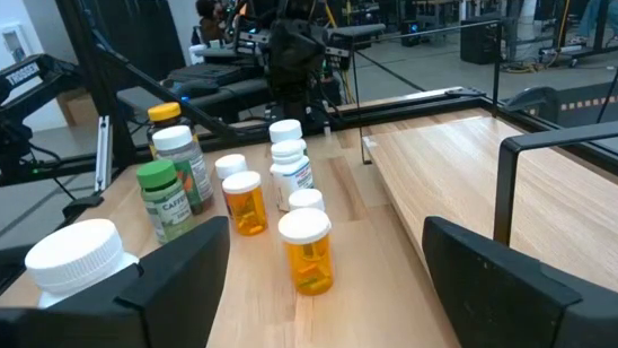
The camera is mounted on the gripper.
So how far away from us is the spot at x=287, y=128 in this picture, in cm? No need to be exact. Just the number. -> 47
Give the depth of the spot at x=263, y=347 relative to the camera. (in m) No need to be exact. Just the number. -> 0.29
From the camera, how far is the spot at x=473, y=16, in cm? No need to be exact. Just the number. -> 401
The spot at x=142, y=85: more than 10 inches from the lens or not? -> yes
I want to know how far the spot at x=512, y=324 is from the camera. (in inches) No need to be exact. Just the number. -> 3
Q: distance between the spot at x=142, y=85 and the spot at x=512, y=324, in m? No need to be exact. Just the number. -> 0.75
